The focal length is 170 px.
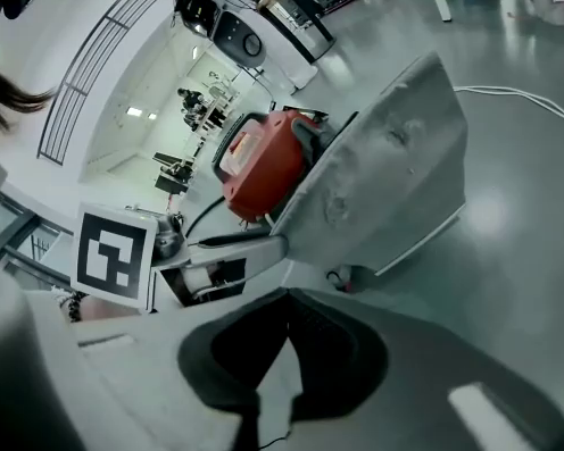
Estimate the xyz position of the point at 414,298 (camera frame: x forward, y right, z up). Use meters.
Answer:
(0.351, 0.324, -0.190)

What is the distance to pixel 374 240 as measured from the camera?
0.22 m

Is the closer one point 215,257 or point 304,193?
point 215,257

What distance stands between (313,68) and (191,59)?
5.11 metres

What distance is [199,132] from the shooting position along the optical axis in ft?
10.08

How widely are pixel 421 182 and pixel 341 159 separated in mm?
107

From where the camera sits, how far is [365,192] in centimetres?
16.9

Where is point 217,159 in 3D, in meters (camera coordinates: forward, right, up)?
(0.280, -0.115, 0.114)

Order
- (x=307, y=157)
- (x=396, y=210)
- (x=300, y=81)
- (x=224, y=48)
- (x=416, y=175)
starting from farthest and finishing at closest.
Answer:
1. (x=300, y=81)
2. (x=224, y=48)
3. (x=307, y=157)
4. (x=396, y=210)
5. (x=416, y=175)

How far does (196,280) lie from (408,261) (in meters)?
0.47

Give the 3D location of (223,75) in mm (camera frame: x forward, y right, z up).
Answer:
(3888, -1833, 4428)

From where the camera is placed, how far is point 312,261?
0.750 feet

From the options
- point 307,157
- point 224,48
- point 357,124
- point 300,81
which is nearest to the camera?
point 357,124

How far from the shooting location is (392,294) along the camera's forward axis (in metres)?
0.39

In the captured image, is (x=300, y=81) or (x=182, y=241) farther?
(x=300, y=81)

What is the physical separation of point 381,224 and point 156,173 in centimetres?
606.9

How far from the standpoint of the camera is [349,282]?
0.47 m

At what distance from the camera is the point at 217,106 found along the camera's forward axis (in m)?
3.29

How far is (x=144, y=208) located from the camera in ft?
10.53

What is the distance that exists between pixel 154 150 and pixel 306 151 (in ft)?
19.64

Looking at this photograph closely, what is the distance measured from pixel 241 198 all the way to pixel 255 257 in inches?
4.44

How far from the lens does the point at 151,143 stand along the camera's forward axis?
4.10 m

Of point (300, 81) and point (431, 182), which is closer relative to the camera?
point (431, 182)
